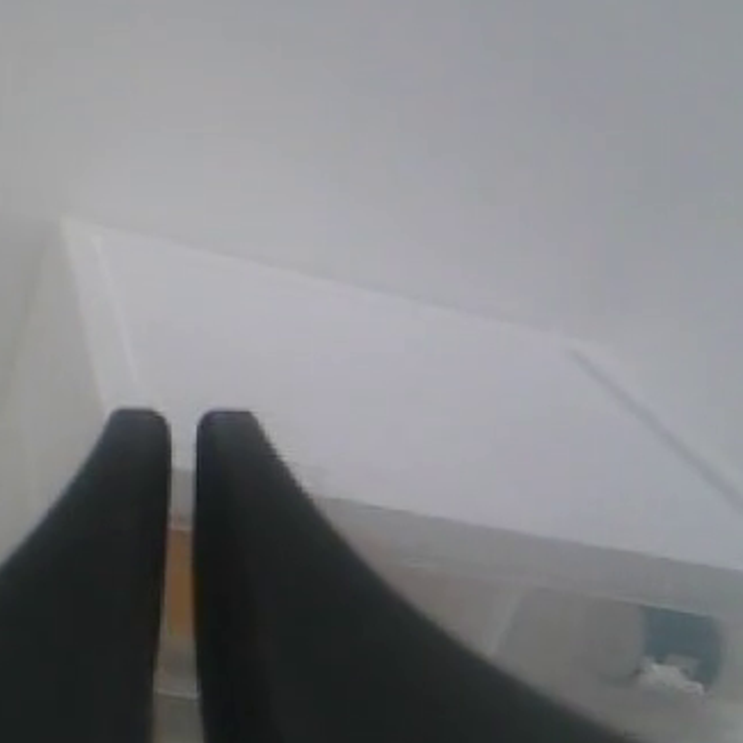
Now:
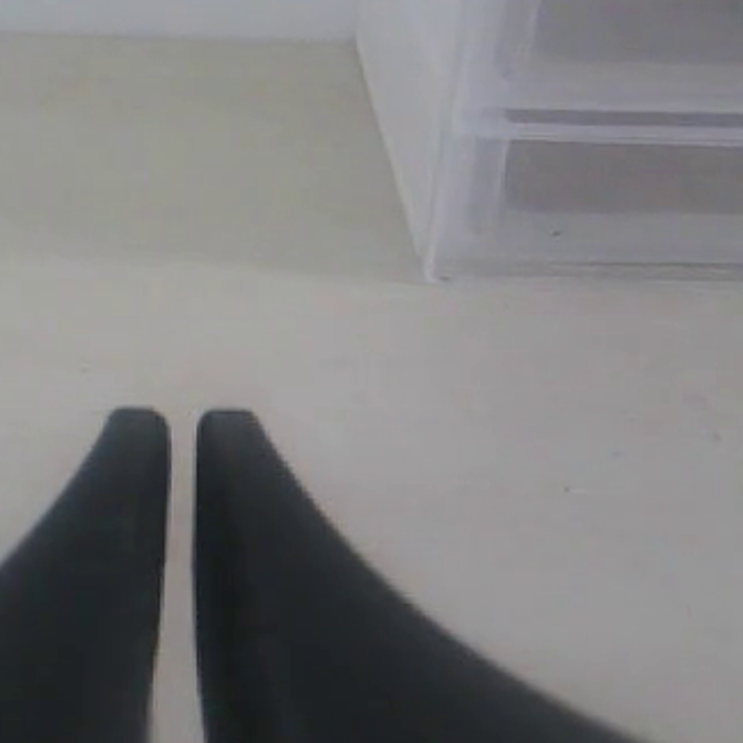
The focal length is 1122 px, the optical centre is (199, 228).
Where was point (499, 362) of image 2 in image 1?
out of view
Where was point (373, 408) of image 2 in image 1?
out of view
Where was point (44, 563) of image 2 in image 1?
on the gripper
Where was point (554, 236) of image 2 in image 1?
out of view
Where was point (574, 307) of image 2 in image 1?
out of view
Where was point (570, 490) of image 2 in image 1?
out of view
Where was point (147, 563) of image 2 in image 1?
on the gripper
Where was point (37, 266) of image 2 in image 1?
out of view
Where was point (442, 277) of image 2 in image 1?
out of view
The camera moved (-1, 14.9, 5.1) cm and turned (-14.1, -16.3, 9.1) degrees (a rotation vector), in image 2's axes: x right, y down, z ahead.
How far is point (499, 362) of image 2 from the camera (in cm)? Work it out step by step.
In image 1: out of view, so can't triangulate
Depth by eye: about 42.9 cm
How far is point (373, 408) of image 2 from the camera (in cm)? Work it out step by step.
In image 1: out of view, so can't triangulate
Depth by eye: about 40.7 cm
